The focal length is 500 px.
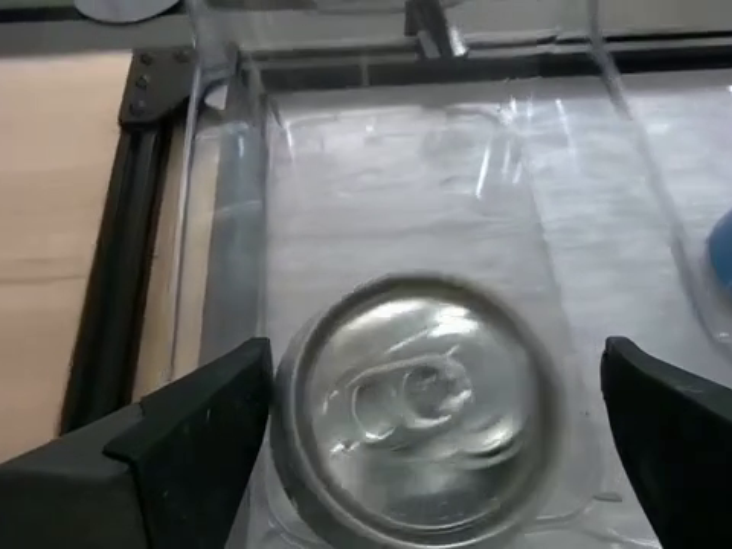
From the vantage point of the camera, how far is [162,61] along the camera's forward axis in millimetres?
318

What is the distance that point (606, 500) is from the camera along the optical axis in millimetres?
206

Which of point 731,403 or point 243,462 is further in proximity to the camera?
point 243,462

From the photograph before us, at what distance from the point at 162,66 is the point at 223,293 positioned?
0.525 ft

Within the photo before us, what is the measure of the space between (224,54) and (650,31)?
279 millimetres

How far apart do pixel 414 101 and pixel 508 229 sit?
0.109 metres

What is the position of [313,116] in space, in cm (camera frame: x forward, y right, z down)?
(31.5, -3.3, -10.0)

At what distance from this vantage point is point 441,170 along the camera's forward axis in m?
0.291

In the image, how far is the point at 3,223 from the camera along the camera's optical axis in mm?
288

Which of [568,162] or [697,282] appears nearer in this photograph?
[697,282]

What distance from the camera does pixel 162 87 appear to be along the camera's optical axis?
309 millimetres

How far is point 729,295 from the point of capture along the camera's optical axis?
24.5 centimetres

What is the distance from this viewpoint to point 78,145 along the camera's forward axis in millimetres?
305

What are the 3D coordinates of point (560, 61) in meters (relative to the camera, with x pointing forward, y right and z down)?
(0.318, 0.128, -0.140)

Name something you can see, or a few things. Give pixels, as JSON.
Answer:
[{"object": "silver-and-blue soda can", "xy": [414, 404]}]

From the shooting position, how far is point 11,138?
318 mm

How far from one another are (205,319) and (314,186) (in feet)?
0.319

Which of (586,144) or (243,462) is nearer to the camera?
(243,462)
